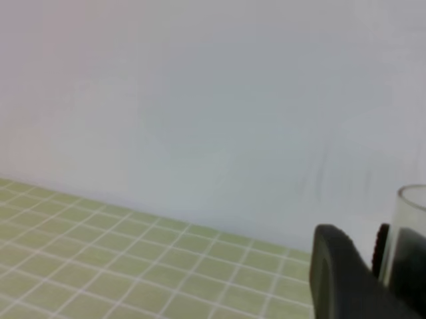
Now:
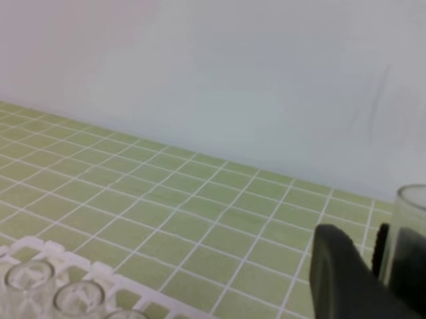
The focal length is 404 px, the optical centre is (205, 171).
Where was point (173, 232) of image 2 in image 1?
[134, 305]
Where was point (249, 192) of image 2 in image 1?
[209, 256]
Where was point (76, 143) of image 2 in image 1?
[39, 214]
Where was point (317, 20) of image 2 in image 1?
[261, 98]
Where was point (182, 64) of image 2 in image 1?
[141, 136]
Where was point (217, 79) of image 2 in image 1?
[175, 149]
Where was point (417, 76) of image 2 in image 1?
[351, 146]
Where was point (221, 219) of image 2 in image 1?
[182, 287]
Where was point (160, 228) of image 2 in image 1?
[120, 302]
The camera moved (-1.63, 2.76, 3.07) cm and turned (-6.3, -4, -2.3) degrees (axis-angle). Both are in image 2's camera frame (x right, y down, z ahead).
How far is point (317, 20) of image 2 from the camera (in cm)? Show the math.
In image 1: (261, 98)
Lens distortion: small
Corrected for the turn = (261, 98) rotated by (6.3, 4, 2.3) degrees = (296, 53)
Disparity in y = 53 - 20 = 33 px
Pixels from centre = 53 - 171 = -118 px
Depth = (focal length * move down - pixels from centre * move ahead) / disparity = (404 * 2.76 - (-118) * 3.07) / 33 = (1115.04 - (-362.26)) / 33 = 1477.3 / 33 = 44.8 cm
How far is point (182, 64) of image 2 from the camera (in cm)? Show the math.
In image 1: (141, 136)
Lens distortion: small
Corrected for the turn = (141, 136) rotated by (6.3, 4, 2.3) degrees = (171, 89)
Disparity in y = 89 - 64 = 25 px
Pixels from centre = 89 - 171 = -82 px
Depth = (focal length * move down - pixels from centre * move ahead) / disparity = (404 * 2.76 - (-82) * 3.07) / 25 = (1115.04 - (-251.74)) / 25 = 1366.78 / 25 = 54.7 cm
